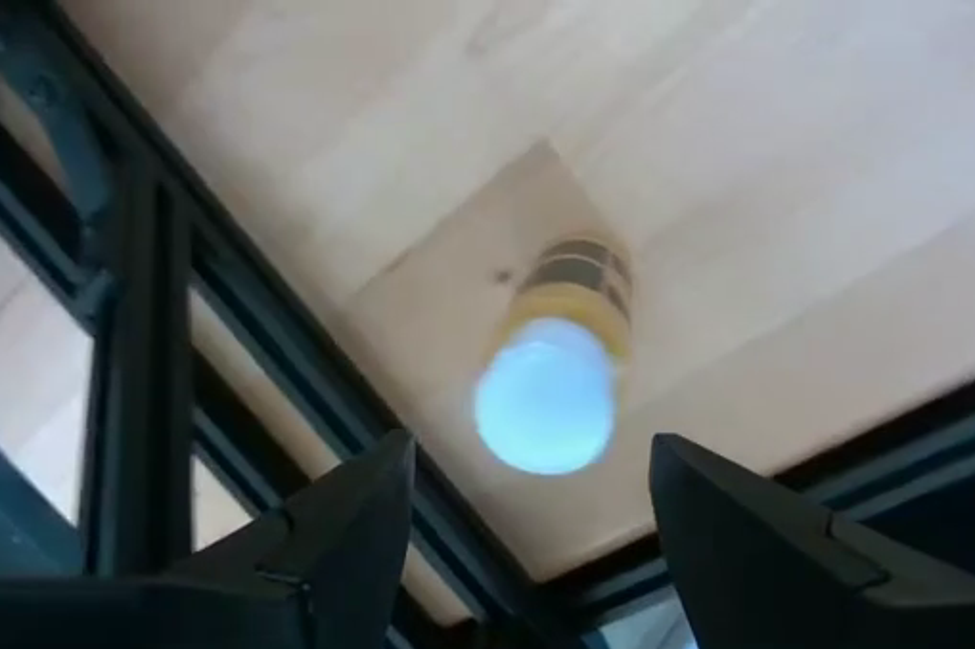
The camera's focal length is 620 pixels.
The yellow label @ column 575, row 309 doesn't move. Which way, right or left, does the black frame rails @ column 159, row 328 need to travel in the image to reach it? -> right
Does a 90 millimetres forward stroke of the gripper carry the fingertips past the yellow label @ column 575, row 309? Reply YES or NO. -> YES
